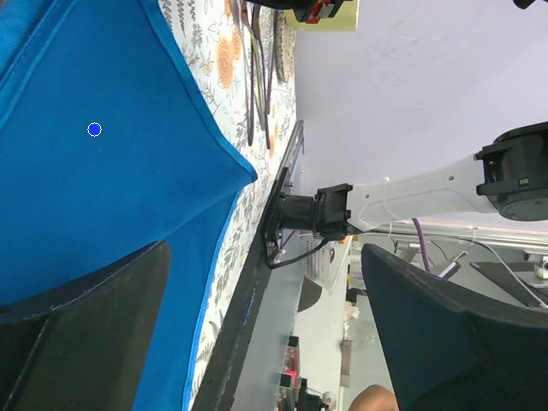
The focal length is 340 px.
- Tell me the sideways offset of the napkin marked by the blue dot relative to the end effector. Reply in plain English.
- That's 8.2 cm to the left.
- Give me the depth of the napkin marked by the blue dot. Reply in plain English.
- Approximately 16.0 cm.
